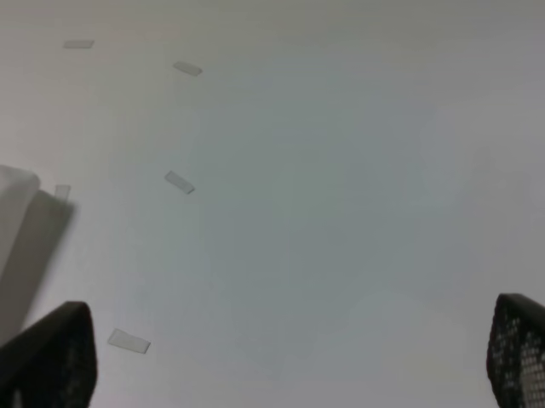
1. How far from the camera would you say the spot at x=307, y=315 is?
0.37 m
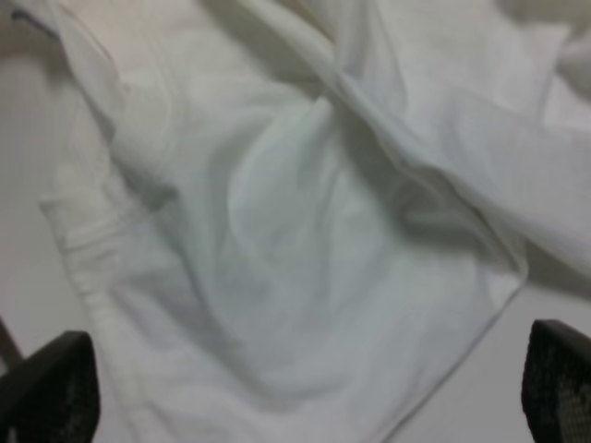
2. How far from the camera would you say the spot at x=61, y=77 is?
0.27 m
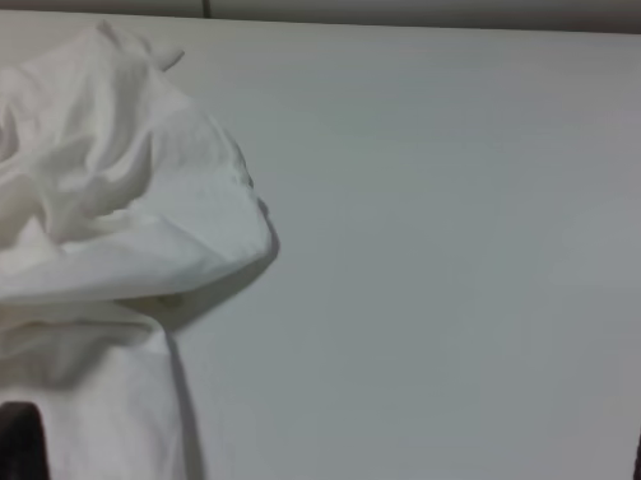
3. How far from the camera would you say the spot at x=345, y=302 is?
0.46 m
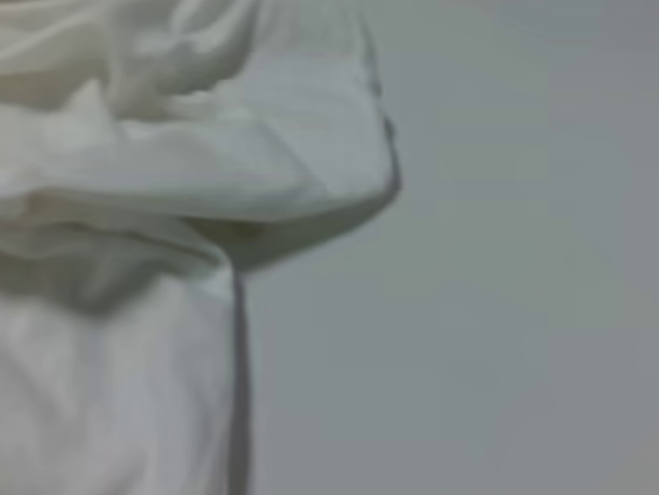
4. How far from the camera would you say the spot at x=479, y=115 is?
0.52 m
